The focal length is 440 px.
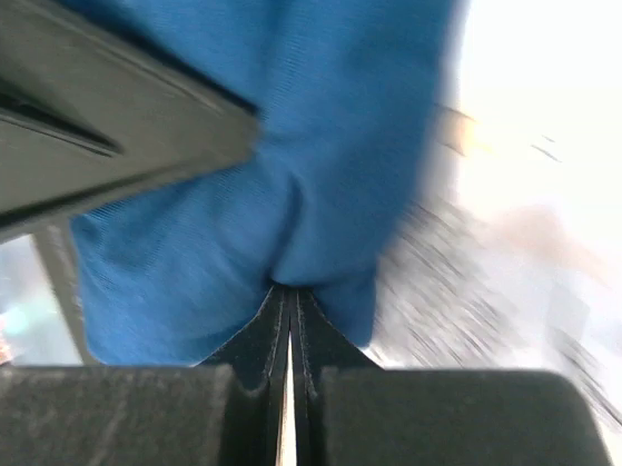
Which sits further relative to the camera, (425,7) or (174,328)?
(174,328)

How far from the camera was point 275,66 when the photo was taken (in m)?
0.098

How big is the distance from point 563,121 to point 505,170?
1.5 cm

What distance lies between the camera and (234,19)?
0.309ft

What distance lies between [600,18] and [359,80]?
0.146 feet

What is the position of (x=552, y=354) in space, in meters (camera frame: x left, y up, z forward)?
(-0.059, -0.030, 0.108)

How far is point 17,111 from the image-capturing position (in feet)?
0.267

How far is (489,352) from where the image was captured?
0.119 metres

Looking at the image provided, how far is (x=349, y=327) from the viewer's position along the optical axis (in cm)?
13.7

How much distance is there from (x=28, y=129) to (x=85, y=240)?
60 millimetres

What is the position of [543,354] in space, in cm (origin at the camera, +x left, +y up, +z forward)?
(-5.8, -3.0, 11.0)

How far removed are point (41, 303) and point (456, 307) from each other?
1.357ft

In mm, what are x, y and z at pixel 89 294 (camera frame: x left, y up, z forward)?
(75, -21, 144)

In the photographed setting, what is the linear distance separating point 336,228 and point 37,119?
7.2 centimetres

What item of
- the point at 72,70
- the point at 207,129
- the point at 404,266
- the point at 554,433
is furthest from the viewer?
the point at 404,266

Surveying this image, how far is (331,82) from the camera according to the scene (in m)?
0.096

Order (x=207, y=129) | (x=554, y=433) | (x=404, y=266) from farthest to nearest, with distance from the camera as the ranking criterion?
1. (x=404, y=266)
2. (x=207, y=129)
3. (x=554, y=433)

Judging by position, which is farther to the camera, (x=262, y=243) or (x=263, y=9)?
(x=262, y=243)

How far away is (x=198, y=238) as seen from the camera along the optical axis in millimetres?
124

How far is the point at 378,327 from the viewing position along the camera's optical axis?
0.141 m

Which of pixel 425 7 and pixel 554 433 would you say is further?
pixel 425 7

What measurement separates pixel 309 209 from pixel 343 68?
0.120ft

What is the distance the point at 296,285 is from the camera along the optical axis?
0.431 ft
